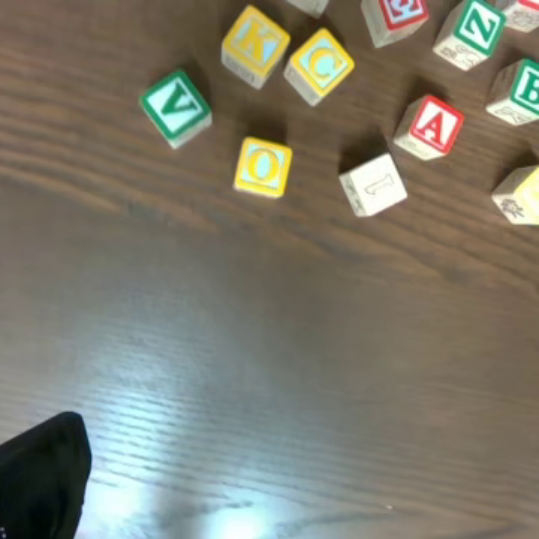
- Test item: indicate whether the yellow-faced cube at pixel (529, 195) is located left or right of the gripper. Reply in plain English.
- Horizontally, the yellow-faced cube at pixel (529, 195) is offset from the gripper to the right.
- How far is it from the fingertips to the green-marked cube at pixel (177, 110)? No need to be exact. Reply in plain English.
- The separation between the fingertips and the green-marked cube at pixel (177, 110) measures 9 inches.
- how far in front of the tool tip is the yellow-faced cube at pixel (529, 195), along the approach
No need to be exact. Reply in plain English.
- To be level with the yellow-faced cube at pixel (529, 195), the gripper must still advance 10 inches.
